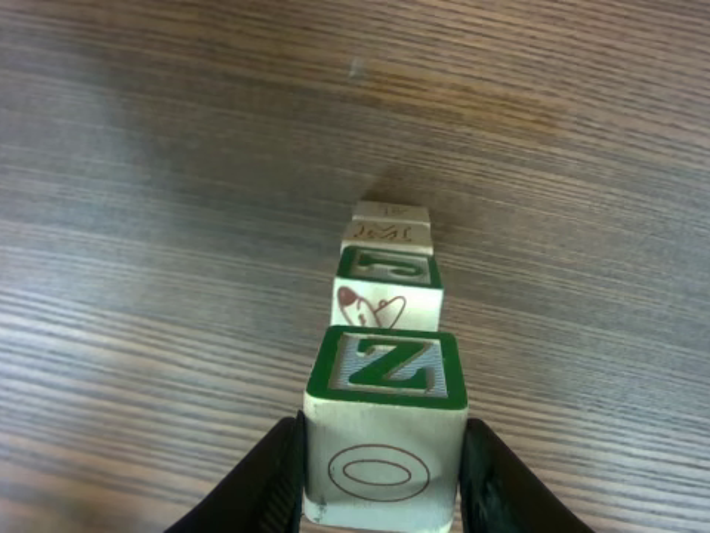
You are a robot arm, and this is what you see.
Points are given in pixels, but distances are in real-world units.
Prompt: So how far is pixel (503, 64) from pixel (605, 128)? Reply in plain English.
Response: I get 5.0 centimeters.

Prompt: For the log: distance between pixel (613, 341) and pixel (336, 122)? Reply in plain English.
Response: About 16.5 centimeters apart.

Prompt: How far back from the lens is pixel (240, 427)? Reply in plain English.
Response: Looks like 25.7 centimeters.

Prompt: How far away from the viewer does pixel (39, 132) sit? Reply in plain English.
Response: 21.4 centimeters from the camera.

Prompt: Assess if pixel (613, 341) is at a larger distance from the camera than pixel (605, 128).
Response: Yes.

Prompt: What distance is pixel (474, 163) from the camera at? Reply in plain English.
Response: Pixel (474, 163) sits about 20.2 centimeters away.

